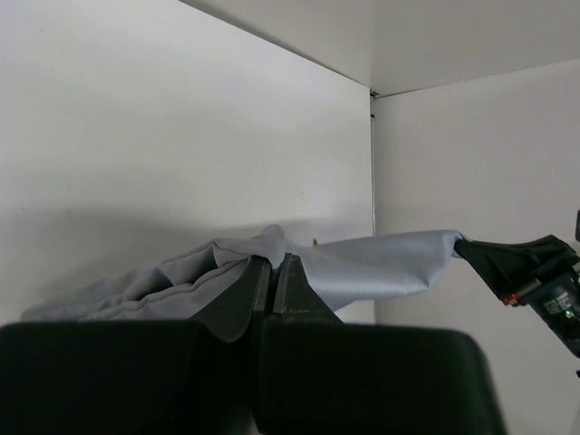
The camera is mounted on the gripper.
1. From this vantage point, how far off is the spot at pixel (x=63, y=302)?
A) 41 cm
B) 20 cm
A
2. How far into the scene is the spot at pixel (x=177, y=113), counting from the camera?
A) 26 cm
B) 13 cm
C) 53 cm
D) 7 cm
C
3. Distance from the spot at pixel (x=541, y=253) to the spot at pixel (x=177, y=113)?
A) 52 cm
B) 85 cm
C) 138 cm
A
4. For this photo, is the spot at pixel (x=451, y=61) or the spot at pixel (x=541, y=253) closer to the camera?
A) the spot at pixel (x=451, y=61)
B) the spot at pixel (x=541, y=253)
B
5. Which is the more distant of the spot at pixel (x=512, y=198) and the spot at pixel (x=554, y=33)?
A) the spot at pixel (x=512, y=198)
B) the spot at pixel (x=554, y=33)
A
6. Along the viewing direction, how far away is the spot at pixel (x=575, y=196)?
A) 156 cm
B) 73 cm
C) 336 cm
D) 720 cm
B
7. What is the direct line distance between the spot at pixel (x=451, y=61) and the spot at pixel (x=575, y=196)?
A) 123 cm
B) 83 cm
C) 56 cm
D) 38 cm
D
